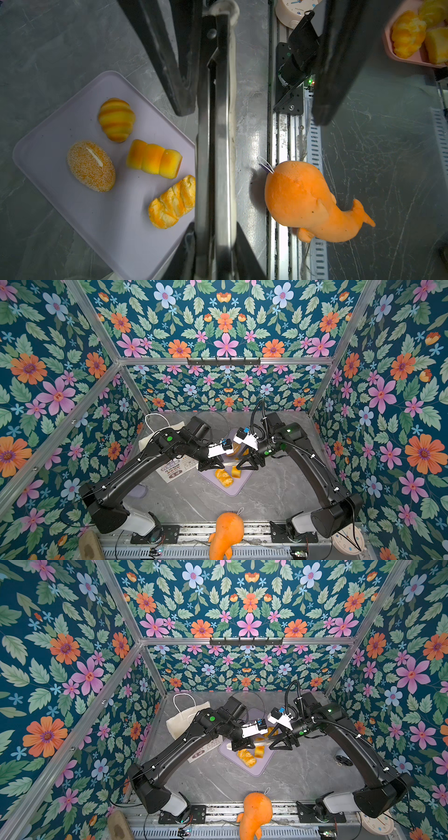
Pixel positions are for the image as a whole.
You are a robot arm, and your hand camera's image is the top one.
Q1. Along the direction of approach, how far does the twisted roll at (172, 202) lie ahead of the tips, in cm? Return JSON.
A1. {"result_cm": 15.6}

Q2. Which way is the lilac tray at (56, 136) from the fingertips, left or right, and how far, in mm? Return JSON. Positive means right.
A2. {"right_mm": -343}

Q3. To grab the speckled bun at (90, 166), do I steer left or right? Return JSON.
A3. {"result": "left"}

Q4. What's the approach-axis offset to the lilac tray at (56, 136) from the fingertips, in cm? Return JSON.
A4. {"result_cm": 25.2}

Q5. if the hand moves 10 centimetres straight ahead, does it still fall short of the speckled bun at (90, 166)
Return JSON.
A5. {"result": true}

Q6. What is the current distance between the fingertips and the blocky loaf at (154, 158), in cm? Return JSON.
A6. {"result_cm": 21.8}

